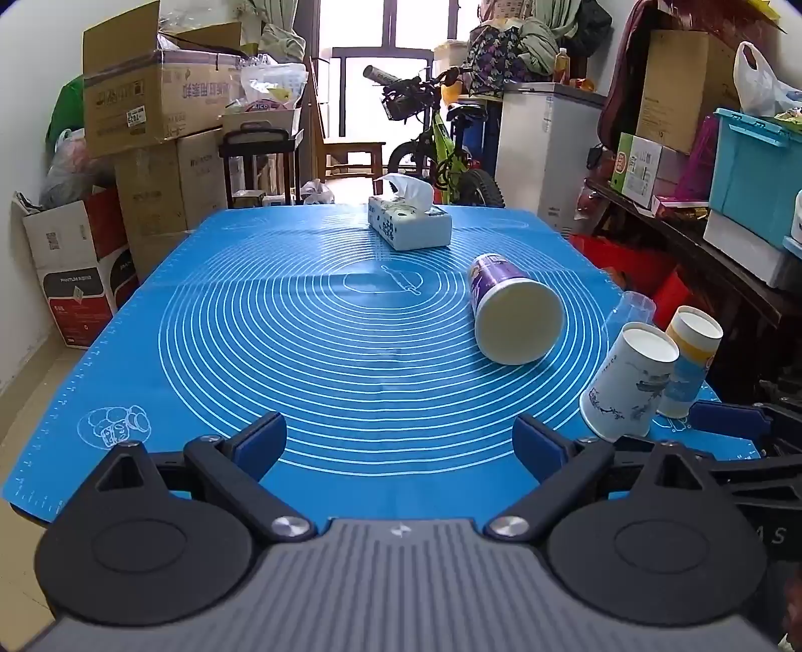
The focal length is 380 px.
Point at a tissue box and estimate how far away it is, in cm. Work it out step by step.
Location: (402, 225)
Endpoints: (408, 250), (410, 205)
Size in pixels = sqrt((410 - 408)^2 + (250 - 205)^2) = 45 px
True size ≈ 6.6 cm
Distance from the camera = focal length * true size / size in pixels = 380 * 6.6 / 45 = 55.7 cm
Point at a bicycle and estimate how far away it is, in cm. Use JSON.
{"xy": [446, 164], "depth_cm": 118.5}
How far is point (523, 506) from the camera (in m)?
0.068
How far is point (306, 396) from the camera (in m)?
0.288
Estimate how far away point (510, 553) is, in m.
0.054
